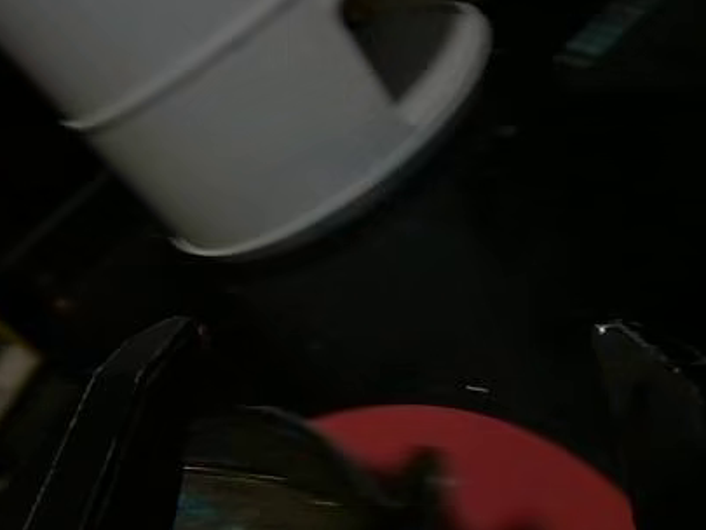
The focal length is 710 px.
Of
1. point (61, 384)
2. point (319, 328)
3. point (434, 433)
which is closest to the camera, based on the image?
point (434, 433)

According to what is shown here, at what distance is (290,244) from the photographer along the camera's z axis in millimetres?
372

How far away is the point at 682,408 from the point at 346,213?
286 mm

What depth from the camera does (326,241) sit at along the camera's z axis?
360 mm

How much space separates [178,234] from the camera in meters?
0.410

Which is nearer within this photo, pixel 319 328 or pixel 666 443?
pixel 666 443

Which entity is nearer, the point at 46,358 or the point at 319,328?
the point at 319,328

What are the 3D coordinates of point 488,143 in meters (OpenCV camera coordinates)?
(0.065, -0.058, 0.338)

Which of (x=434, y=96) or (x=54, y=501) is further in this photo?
(x=434, y=96)

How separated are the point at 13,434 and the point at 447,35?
0.346m

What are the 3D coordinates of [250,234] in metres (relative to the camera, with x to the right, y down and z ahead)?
(-0.054, -0.016, 0.374)

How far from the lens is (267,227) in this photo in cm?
36.7

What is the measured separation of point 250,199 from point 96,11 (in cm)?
11.1

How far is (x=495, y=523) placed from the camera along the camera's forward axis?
0.179 meters

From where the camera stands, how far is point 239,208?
0.364m

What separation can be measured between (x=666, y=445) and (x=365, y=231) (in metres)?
0.265

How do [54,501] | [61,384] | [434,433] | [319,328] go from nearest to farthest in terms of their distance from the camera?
[54,501] < [434,433] < [319,328] < [61,384]

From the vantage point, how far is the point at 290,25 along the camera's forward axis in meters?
0.317

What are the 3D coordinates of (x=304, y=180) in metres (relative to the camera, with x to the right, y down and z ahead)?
(-0.024, -0.042, 0.351)

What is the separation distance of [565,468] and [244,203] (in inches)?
9.01

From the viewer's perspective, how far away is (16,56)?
1.137 feet

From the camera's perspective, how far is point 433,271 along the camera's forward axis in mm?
292

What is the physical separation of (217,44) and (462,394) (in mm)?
185
